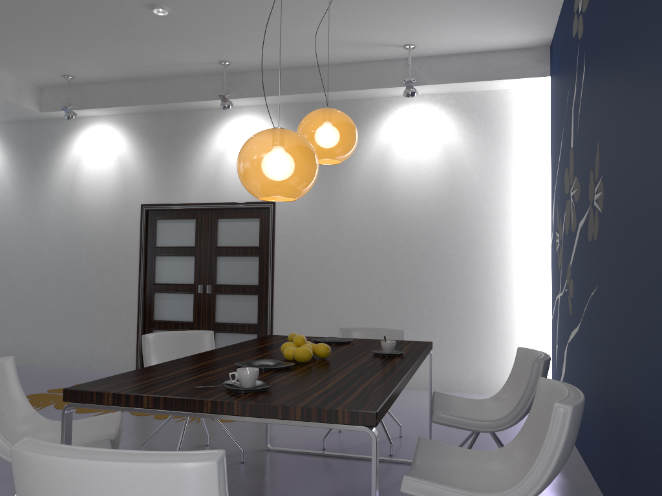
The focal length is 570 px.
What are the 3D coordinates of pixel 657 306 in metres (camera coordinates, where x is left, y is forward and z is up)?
(-1.25, 2.20, -0.22)

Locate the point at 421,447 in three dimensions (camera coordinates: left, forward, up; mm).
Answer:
(-368, 2339, -814)

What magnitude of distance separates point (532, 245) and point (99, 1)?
4643 mm

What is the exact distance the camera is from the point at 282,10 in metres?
4.97

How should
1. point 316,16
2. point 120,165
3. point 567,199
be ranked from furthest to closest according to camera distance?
point 120,165 > point 316,16 > point 567,199

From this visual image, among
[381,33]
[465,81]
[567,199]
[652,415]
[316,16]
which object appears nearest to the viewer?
[652,415]

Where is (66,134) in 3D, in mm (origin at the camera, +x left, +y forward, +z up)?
(3426, 7420, 1477)

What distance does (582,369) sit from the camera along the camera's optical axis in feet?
12.6

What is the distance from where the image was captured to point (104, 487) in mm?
1205

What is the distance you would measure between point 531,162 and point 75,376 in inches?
221

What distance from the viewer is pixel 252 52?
19.4 feet

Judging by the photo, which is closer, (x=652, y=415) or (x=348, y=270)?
(x=652, y=415)

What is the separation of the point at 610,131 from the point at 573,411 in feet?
5.85

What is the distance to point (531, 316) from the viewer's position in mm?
5860

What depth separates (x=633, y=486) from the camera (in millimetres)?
2556

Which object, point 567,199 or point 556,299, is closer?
point 567,199

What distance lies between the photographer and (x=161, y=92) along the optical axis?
22.1ft

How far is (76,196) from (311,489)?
5.55 m

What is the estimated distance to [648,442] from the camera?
7.61 feet

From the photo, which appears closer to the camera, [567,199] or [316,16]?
[567,199]

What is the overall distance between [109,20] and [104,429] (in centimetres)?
403

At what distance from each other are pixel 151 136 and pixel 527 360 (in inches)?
217

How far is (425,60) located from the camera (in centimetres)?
597
